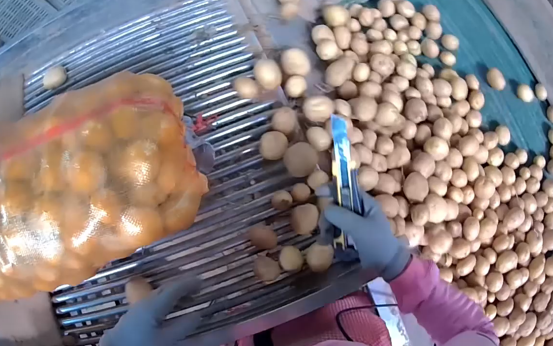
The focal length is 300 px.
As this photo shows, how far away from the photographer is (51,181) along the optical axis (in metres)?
0.328

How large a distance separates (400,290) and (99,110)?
487 mm

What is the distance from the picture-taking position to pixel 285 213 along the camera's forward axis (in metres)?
0.561

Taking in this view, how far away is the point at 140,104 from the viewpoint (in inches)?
15.32

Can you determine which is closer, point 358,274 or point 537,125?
point 358,274

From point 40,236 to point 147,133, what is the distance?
0.227 meters

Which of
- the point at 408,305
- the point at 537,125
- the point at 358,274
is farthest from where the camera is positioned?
the point at 537,125

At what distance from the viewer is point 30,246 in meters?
0.324

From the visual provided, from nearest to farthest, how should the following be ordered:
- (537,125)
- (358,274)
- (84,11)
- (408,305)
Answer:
(408,305)
(358,274)
(84,11)
(537,125)

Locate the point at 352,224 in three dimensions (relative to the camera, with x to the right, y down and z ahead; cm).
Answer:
(9.3, 6.4, 35.5)

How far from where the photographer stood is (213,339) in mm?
391

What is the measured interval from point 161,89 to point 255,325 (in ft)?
1.294

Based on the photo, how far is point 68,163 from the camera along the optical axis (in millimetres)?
335

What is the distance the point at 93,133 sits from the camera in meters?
0.353

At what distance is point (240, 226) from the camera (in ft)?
1.846

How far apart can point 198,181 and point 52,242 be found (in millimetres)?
245

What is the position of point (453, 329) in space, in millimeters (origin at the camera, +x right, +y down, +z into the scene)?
(230, 210, 303)

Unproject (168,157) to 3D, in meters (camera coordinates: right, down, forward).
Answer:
(-0.146, -0.019, 0.390)

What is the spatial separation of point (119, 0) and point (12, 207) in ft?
1.770

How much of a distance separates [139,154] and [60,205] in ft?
0.450

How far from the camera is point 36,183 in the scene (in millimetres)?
325

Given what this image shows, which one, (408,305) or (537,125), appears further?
(537,125)
